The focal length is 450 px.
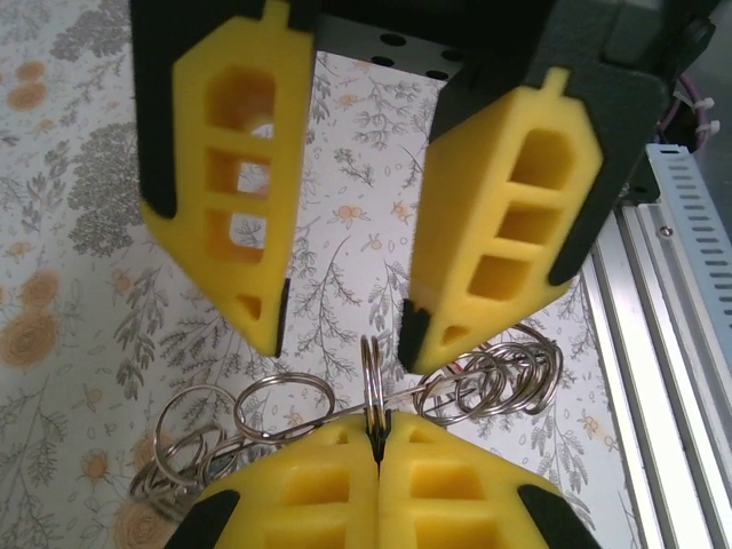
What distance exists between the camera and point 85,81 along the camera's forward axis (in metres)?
0.471

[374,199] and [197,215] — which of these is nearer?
[197,215]

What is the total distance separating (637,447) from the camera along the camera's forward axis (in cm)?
29.6

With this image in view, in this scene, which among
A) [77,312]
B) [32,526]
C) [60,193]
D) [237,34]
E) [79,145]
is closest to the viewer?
[237,34]

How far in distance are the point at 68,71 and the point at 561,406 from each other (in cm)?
58.3

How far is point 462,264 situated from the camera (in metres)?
0.083

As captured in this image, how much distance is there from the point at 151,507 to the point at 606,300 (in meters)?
0.357

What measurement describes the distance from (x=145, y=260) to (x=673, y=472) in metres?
0.418

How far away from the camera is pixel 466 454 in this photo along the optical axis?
72mm

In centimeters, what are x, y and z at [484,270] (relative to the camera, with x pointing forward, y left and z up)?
(9.5, -2.4, 0.1)

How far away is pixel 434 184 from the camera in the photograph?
105 mm

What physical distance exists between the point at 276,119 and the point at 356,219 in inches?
12.36

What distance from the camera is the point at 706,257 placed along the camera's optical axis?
0.361m

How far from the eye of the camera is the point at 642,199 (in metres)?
0.380

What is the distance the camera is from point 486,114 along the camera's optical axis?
81 mm

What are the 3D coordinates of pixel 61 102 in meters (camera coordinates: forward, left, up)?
(0.457, 0.320, 0.179)

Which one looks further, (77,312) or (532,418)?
(77,312)
